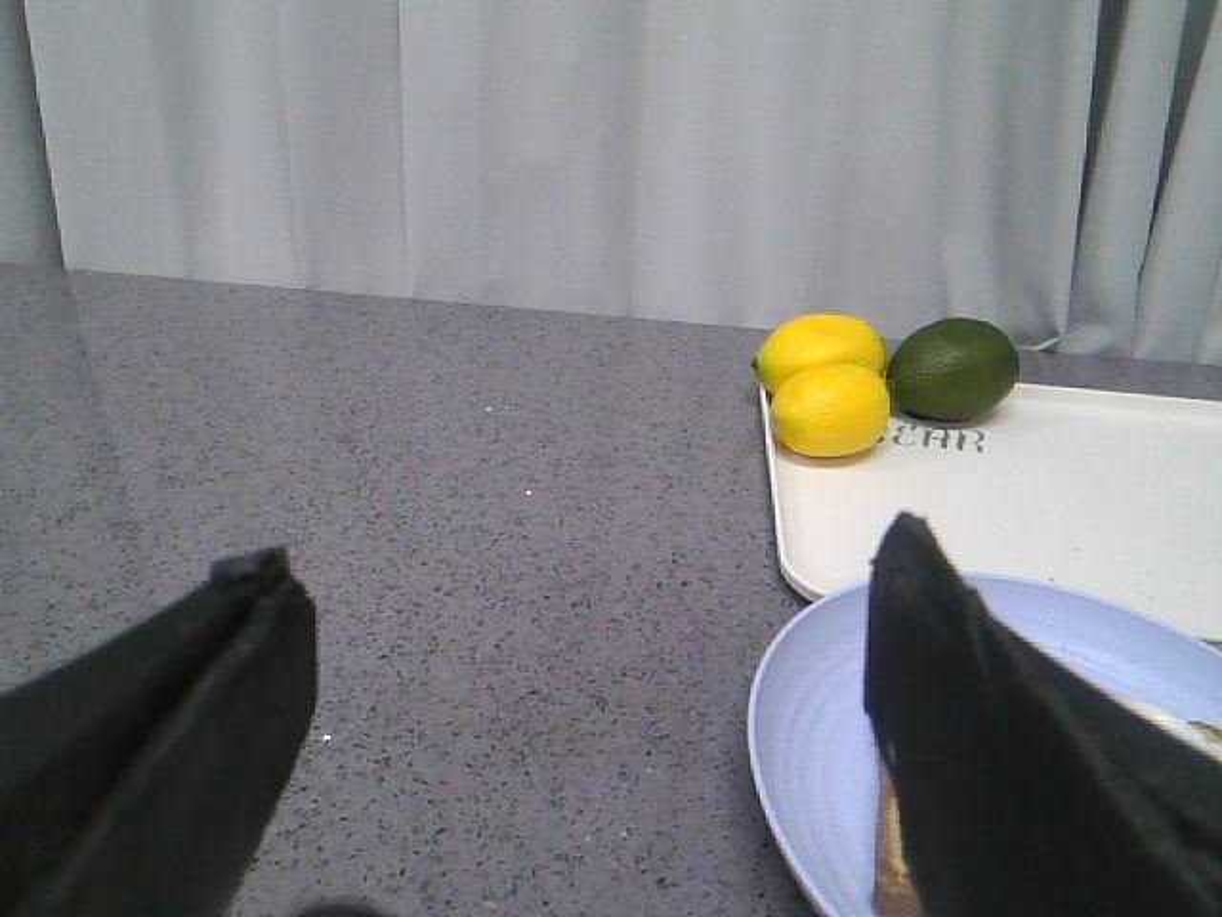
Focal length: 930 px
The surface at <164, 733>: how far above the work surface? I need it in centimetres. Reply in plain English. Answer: The surface at <164, 733> is 22.6cm above the work surface.
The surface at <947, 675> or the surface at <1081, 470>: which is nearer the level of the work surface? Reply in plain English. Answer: Of the surface at <947, 675> and the surface at <1081, 470>, the surface at <1081, 470> is lower.
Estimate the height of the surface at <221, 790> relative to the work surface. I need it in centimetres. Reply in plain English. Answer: The surface at <221, 790> is 21.6cm above the work surface.
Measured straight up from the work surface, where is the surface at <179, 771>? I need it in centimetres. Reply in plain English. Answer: Relative to the work surface, the height of the surface at <179, 771> is 22.3cm.
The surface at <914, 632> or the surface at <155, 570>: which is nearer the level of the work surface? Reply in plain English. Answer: The one that's lower is the surface at <155, 570>.
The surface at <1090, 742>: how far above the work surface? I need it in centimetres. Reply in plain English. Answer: Relative to the work surface, the height of the surface at <1090, 742> is 23.1cm.
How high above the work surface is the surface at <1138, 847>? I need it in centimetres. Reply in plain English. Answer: The surface at <1138, 847> is 22.9cm above the work surface.
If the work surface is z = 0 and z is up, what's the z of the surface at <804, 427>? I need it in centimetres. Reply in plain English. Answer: Relative to the work surface, the height of the surface at <804, 427> is 3.0cm.
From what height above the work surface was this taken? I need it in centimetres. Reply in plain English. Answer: The camera is 28.4cm above the work surface.
